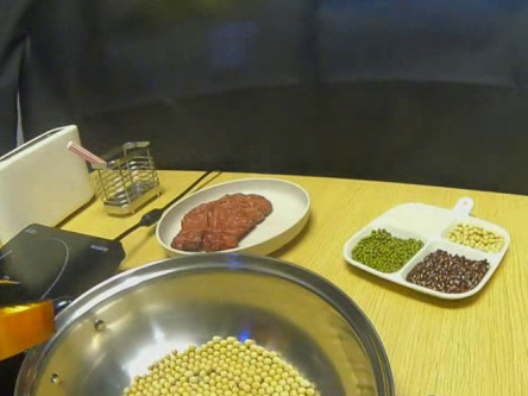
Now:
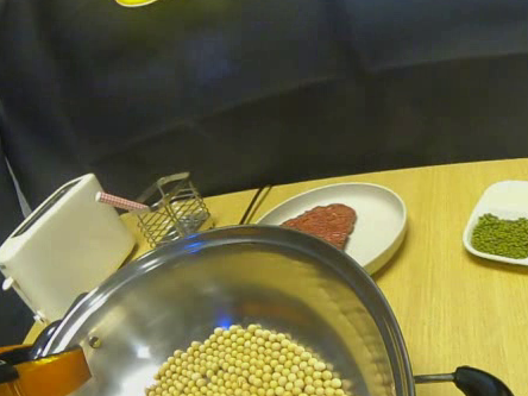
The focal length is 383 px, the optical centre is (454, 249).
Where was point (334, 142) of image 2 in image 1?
[283, 142]
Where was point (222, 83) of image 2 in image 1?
[202, 69]
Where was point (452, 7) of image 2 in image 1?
[414, 30]
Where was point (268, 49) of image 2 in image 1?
[246, 45]
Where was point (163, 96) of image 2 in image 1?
[153, 71]
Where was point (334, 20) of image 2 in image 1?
[308, 28]
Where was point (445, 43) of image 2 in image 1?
[399, 64]
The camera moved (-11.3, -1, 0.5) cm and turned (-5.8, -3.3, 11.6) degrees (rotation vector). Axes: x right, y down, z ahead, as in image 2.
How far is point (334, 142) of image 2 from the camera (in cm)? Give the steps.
Same point in image 1: (283, 142)
Lens distortion: too large to triangulate
Depth ≈ 60.5 cm
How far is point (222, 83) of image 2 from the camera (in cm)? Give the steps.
Same point in image 1: (202, 69)
Lens distortion: too large to triangulate
Depth ≈ 50.9 cm
